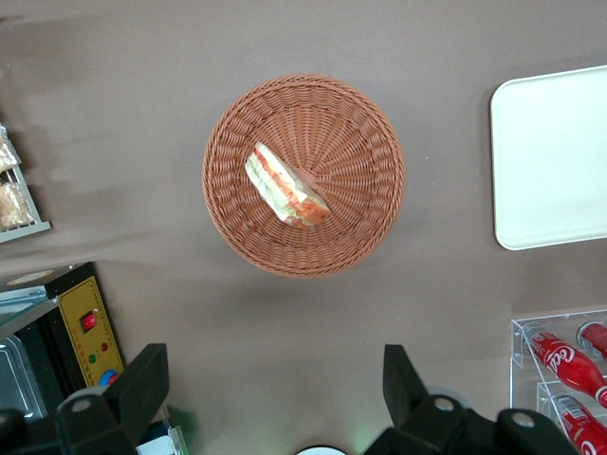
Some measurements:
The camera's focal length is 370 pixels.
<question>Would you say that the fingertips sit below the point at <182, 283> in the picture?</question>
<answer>Yes.</answer>
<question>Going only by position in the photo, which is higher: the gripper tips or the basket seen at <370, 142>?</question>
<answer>The basket seen at <370, 142>.</answer>
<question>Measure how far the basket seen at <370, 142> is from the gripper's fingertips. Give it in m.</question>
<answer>0.446 meters.</answer>
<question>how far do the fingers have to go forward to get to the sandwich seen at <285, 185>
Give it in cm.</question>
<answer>33.7 centimeters.</answer>
